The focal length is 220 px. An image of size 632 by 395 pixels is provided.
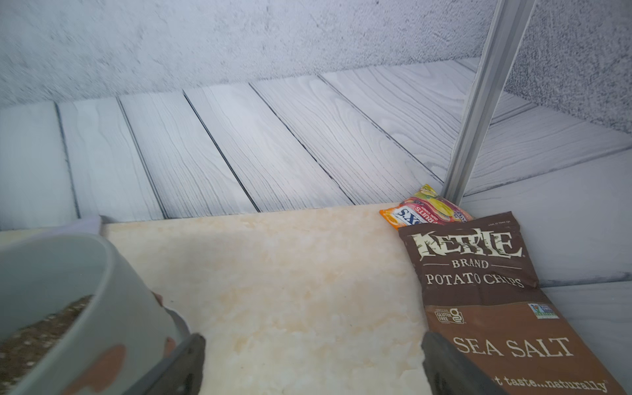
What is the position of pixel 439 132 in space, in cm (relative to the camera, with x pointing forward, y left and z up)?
(49.9, -28.6, 15.9)

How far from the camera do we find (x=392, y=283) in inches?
12.83

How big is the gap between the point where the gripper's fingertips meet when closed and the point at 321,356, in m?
0.21

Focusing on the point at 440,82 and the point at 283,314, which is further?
the point at 440,82

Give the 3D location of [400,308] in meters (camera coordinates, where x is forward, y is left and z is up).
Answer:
(0.298, -0.118, -0.126)

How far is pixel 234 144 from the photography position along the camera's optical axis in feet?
1.53

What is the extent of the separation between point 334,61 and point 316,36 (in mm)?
64

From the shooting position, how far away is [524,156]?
0.42m

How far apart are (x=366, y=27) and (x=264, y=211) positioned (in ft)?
1.47

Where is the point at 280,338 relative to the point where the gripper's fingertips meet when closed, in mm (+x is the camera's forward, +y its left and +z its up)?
(192, 42, -107)

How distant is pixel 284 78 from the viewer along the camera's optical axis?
0.52 m

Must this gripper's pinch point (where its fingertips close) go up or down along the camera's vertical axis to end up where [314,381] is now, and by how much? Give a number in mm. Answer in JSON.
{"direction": "down", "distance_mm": 132}

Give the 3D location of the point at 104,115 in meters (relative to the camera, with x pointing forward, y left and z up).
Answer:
(0.444, 0.419, 0.175)

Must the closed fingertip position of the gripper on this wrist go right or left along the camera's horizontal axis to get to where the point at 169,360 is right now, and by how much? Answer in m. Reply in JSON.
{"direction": "left", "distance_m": 0.049}

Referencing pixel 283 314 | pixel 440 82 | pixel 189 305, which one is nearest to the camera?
pixel 283 314

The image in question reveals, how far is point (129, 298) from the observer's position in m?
0.20

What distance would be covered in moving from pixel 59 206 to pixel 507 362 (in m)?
0.84

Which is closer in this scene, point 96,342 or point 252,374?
point 96,342

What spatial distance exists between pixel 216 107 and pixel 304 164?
226mm

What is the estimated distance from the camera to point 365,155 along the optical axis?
1.556ft

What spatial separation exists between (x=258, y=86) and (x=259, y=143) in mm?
136

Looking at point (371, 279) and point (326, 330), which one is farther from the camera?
point (371, 279)

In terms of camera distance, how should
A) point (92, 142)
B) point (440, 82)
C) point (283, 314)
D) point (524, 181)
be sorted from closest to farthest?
point (283, 314) → point (524, 181) → point (92, 142) → point (440, 82)

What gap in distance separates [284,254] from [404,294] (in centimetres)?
19.6

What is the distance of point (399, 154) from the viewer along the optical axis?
1.559ft

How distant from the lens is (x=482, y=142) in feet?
1.13

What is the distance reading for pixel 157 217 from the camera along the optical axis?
51.3cm
